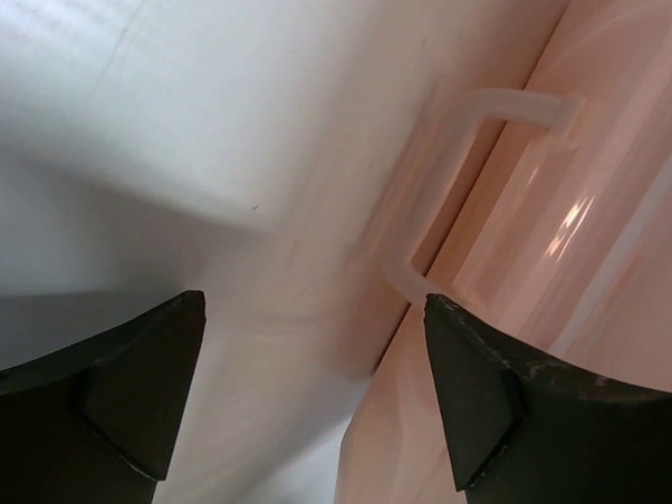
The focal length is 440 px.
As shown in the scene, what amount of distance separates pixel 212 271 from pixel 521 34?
10.68 inches

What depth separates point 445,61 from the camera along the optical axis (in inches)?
8.86

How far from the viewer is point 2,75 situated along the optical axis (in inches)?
3.13

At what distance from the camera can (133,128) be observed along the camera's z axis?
10.6 centimetres

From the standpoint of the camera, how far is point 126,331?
0.338 feet

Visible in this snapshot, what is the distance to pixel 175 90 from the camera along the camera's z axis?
0.360 ft

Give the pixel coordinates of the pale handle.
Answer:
(470,119)

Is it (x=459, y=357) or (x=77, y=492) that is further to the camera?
(x=459, y=357)

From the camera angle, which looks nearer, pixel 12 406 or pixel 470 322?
pixel 12 406

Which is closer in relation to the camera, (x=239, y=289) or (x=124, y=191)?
(x=124, y=191)

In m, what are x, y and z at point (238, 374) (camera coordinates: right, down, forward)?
(-0.046, 0.058, 0.207)

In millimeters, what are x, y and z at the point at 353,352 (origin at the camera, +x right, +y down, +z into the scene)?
(13, 78, 337)

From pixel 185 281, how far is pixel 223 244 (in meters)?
0.02

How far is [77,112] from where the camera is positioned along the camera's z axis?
0.09 metres

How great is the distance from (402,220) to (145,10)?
0.20 m

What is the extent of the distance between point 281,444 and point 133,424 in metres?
0.23

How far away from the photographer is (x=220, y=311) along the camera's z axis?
6.75 inches

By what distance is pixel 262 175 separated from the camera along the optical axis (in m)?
0.15
